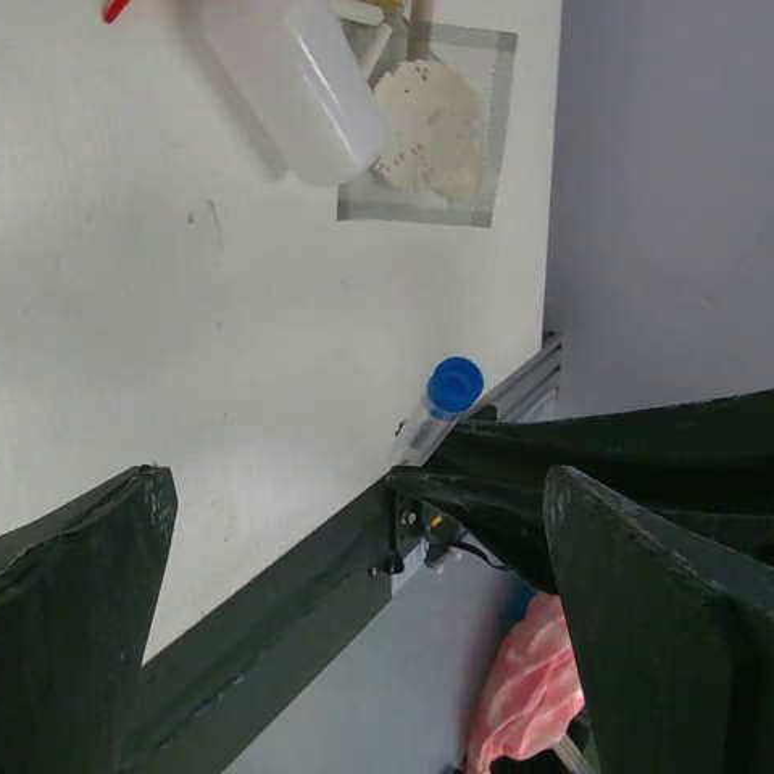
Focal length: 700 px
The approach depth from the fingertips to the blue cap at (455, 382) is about 0.033 metres.
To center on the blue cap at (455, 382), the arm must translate right.
